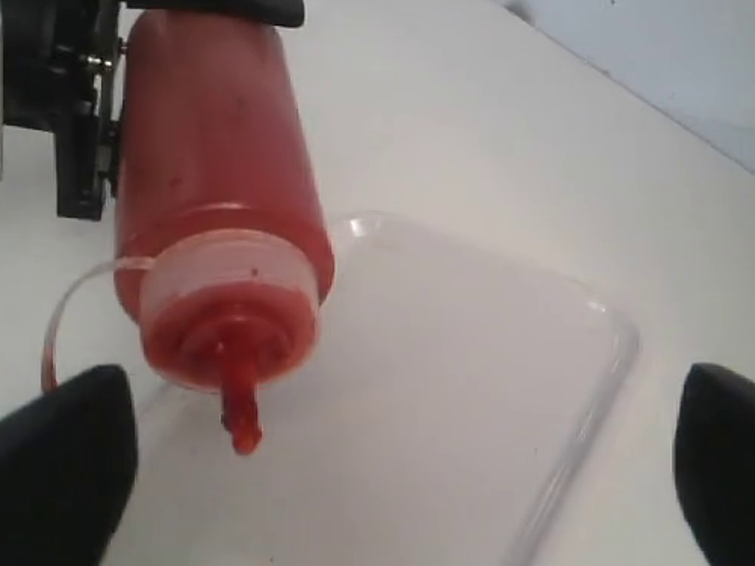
### Report the horizontal and vertical correction that brings the gripper in line with the bottle at (214, 173). Give it in metres. Reply in plain English.
Relative to where the gripper currently aims, the bottle at (214, 173) lies 0.049 m to the left and 0.022 m up.

### Along the gripper's forward direction, how far do the fingertips have left to the nozzle at (239, 406) (metres)? Reply in plain English.
The forward distance from the fingertips along the tool axis to the nozzle at (239, 406) is 0.049 m.

### In gripper-forward terms, how far away is the bare tray at (484, 416) from the tips (metres)? Reply in plain English.
In the gripper's forward direction, the gap from the tips to the bare tray at (484, 416) measures 0.191 m.

### Does the TCP fall short of the bottle at (214, 173) after 0.22 m along its heading? Return a boolean.
False

